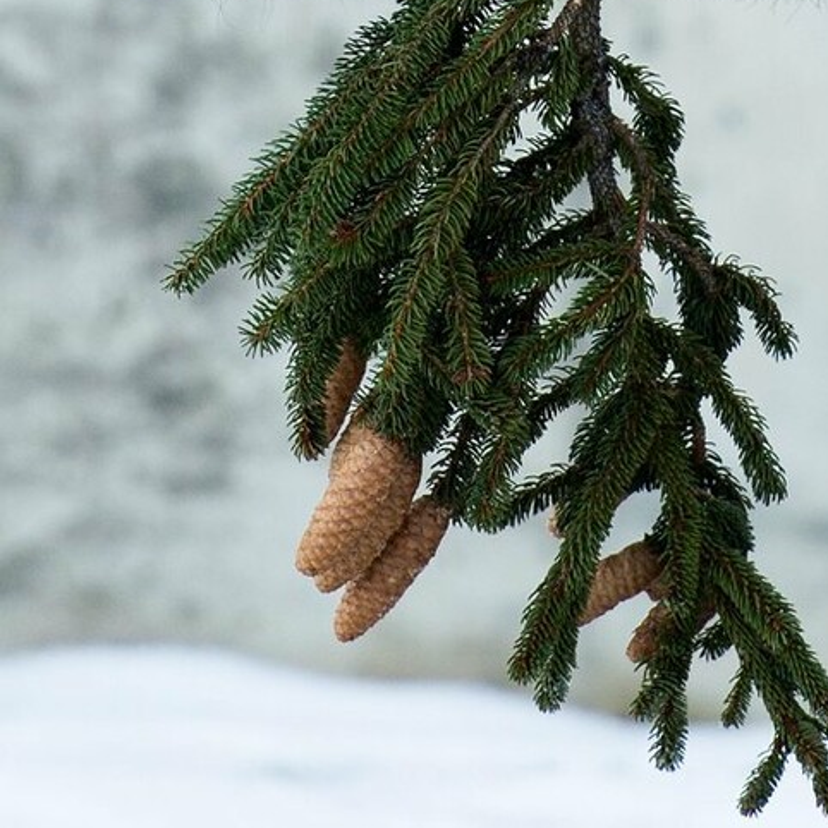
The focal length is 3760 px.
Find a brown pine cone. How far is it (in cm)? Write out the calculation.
Position in the image: (358, 507)
Edges: (320, 590), (389, 438)
Apparent span = √((389 − 320)² + (590 − 438)²) = 167 px
True span ≈ 11.5 cm
Depth = focal length × true span ÷ apparent span = 3760 × 11.5 ÷ 167 = 258.9 cm
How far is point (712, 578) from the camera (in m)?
2.769
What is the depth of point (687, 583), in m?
2.736
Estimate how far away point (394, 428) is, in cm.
261.7
